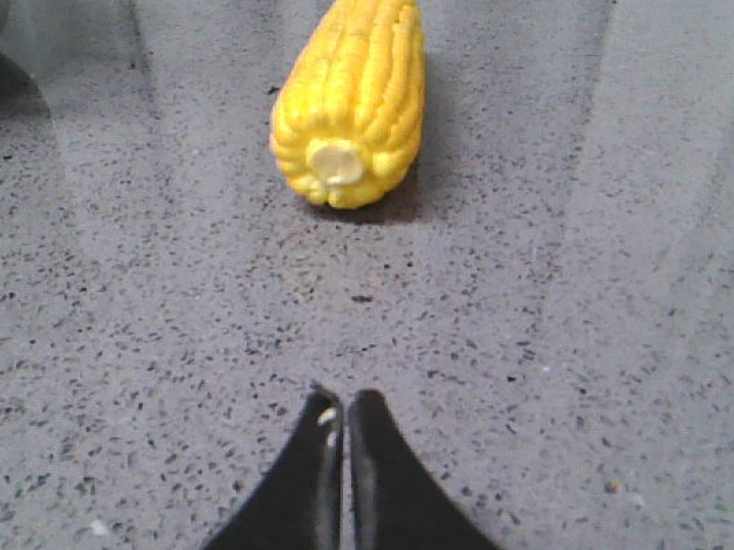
(1) Give a pixel on the corn, and its distance along the optical axis in centimeters.
Solution: column 351, row 91, 21.3 centimeters
